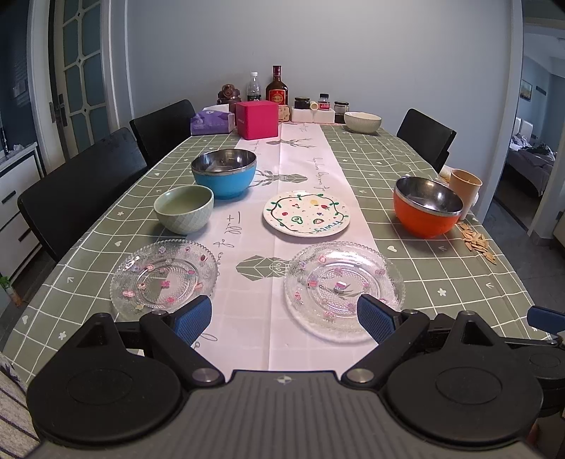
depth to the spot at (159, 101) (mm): 1093
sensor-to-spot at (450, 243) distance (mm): 390
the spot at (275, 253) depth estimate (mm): 370
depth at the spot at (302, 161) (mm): 664
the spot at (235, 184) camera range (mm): 464
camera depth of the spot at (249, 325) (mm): 273
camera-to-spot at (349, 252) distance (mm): 369
